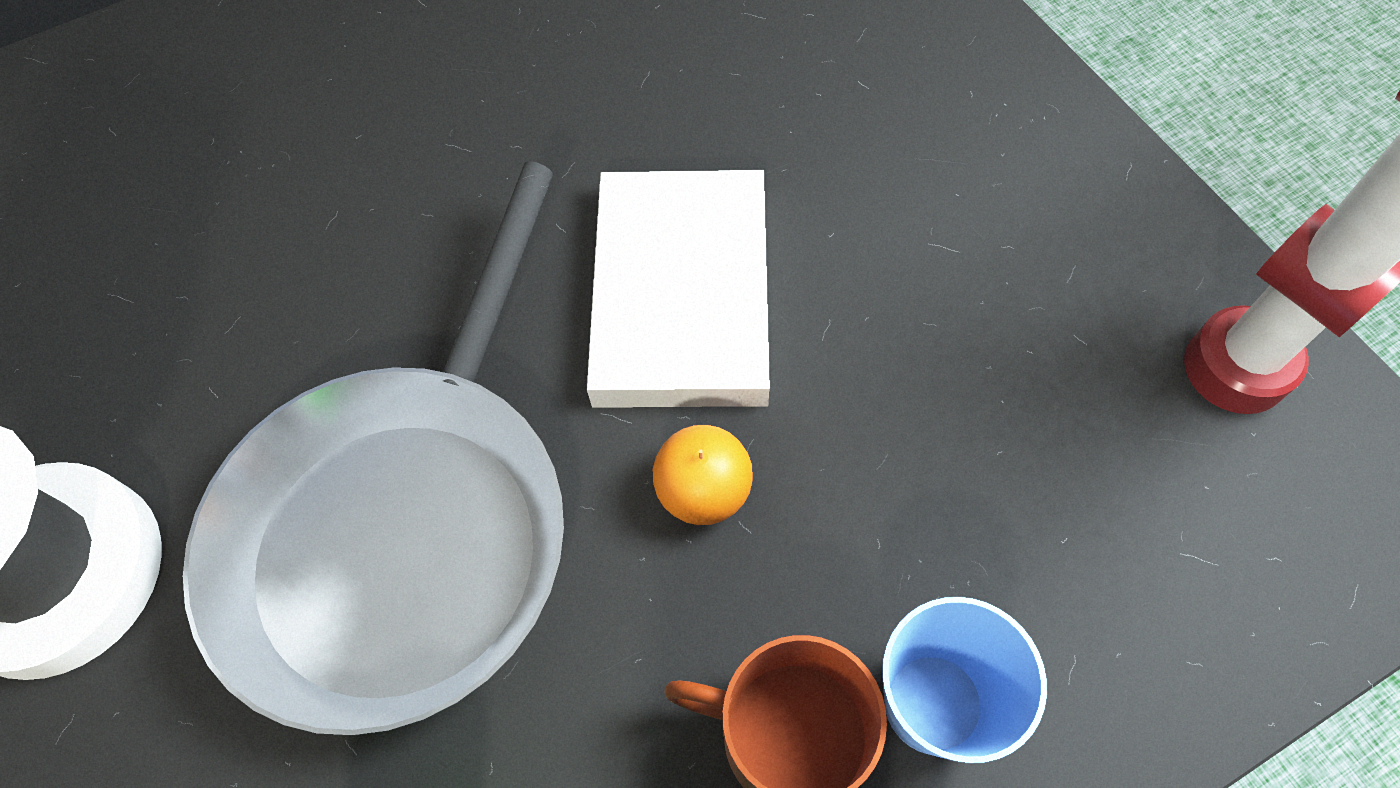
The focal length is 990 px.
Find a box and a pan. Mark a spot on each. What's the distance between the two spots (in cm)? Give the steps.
Box: at (680, 291), depth ≈ 71.7 cm
Pan: at (381, 533), depth ≈ 67.2 cm
Gap in the image plane ≈ 26.2 cm
Depth gap = 71.7 - 67.2 = 4.5 cm
Straight-line distance = √(gap in the image plane² + depth gap²) = √(26.2² + 4.5²) = 26.6 cm
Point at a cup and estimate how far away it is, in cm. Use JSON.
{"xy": [963, 681], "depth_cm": 61.8}
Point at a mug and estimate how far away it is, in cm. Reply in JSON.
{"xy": [795, 715], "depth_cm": 61.3}
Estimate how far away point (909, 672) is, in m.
0.622
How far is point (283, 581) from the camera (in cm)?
66.0
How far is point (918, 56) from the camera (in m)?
0.848
